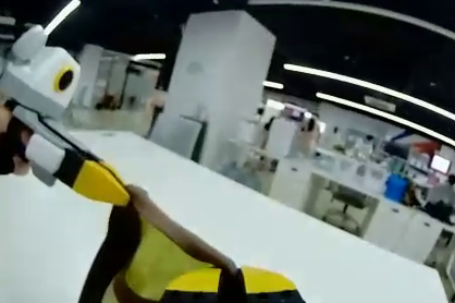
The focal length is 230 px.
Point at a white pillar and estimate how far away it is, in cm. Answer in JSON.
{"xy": [213, 100], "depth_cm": 296.5}
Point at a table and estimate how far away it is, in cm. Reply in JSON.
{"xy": [344, 275], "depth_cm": 62.7}
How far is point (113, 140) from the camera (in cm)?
150.6
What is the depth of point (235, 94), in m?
3.173
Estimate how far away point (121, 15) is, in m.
3.553
